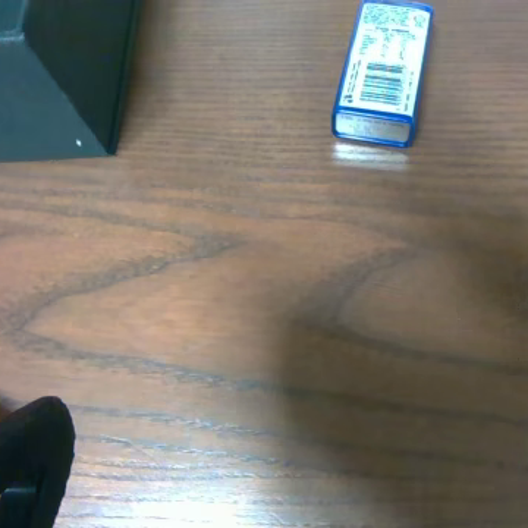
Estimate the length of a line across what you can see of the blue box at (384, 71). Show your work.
Physical size ≈ 3.7 cm
Edges: (345, 65), (421, 77)
Size in pixels = √((421 - 345)² + (77 - 65)²) = 77 px
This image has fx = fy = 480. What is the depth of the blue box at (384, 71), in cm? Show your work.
Depth = focal length · physical size / size in pixels = 480 · 3.7 / 77 = 23.1 cm
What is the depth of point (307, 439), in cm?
19.0
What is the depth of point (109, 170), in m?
0.242
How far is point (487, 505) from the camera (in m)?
0.178
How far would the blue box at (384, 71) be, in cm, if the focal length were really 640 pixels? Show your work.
Depth = focal length · physical size / size in pixels = 640 · 3.7 / 77 = 30.8 cm
